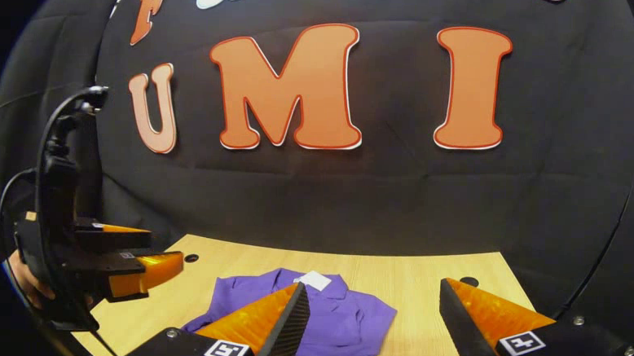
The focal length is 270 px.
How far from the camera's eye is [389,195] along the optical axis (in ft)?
1.957

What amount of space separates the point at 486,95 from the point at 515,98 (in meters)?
0.071

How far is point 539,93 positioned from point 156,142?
1.039 meters

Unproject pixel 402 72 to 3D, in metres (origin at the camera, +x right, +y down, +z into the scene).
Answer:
(0.158, -0.233, 0.445)

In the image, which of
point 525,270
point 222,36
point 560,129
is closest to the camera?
point 560,129

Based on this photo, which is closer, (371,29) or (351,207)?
(371,29)

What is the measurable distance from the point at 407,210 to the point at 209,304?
1.890 feet

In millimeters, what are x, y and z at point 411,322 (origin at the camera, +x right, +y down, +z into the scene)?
(184, 350, 448)

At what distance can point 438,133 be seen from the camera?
1.586ft

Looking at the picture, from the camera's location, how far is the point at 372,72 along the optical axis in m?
0.461

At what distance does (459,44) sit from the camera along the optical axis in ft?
1.267

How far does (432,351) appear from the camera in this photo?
1.160 ft

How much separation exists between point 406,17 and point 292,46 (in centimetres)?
24.1

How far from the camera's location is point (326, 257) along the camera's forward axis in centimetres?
75.6

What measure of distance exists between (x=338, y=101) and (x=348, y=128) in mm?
67

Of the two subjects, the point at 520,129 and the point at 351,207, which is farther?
the point at 351,207

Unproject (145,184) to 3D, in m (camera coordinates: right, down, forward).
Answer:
(-0.657, 0.030, 0.835)

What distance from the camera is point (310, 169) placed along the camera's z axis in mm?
610

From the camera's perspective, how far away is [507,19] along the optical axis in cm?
33.0

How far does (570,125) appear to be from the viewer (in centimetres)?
37.0

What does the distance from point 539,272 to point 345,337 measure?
0.658 metres

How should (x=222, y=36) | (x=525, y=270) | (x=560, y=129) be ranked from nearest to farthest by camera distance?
1. (x=560, y=129)
2. (x=222, y=36)
3. (x=525, y=270)

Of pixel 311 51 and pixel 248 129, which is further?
pixel 248 129
